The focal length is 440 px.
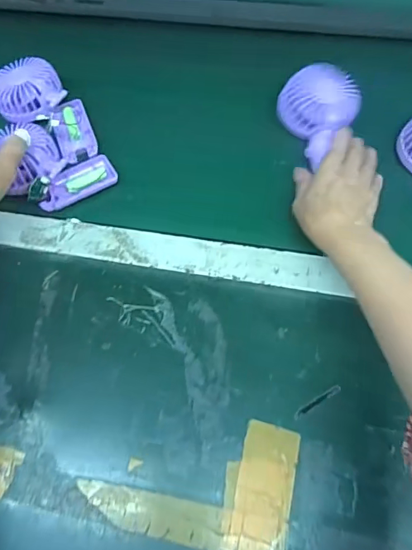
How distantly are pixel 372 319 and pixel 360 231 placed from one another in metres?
0.081

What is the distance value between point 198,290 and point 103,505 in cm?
20.6

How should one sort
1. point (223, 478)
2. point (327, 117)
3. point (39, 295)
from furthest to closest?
point (327, 117), point (39, 295), point (223, 478)

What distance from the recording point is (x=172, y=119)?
2.795 feet

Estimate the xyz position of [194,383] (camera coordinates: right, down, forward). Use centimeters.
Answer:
(-1.5, 9.6, 43.2)

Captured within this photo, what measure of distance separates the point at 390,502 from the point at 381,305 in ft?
0.552

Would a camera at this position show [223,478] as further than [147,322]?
No

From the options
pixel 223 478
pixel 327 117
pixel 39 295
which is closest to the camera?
pixel 223 478

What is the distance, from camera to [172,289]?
46.2cm

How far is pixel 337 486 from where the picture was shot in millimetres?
414

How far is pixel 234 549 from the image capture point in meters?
0.388

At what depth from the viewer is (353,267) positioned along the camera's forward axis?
0.411m

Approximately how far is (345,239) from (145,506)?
28.7 centimetres

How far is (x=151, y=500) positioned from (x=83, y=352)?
5.37 inches

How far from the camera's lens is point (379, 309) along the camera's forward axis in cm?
38.7

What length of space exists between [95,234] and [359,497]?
33.6 centimetres

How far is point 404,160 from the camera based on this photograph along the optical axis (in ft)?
1.758

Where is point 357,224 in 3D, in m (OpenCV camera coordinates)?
(0.135, -0.051, 0.430)

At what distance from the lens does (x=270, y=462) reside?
0.415 m

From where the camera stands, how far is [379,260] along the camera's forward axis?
402 mm

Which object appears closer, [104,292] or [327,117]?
[104,292]

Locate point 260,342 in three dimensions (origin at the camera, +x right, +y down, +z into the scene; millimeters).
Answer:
(49, 60, 452)
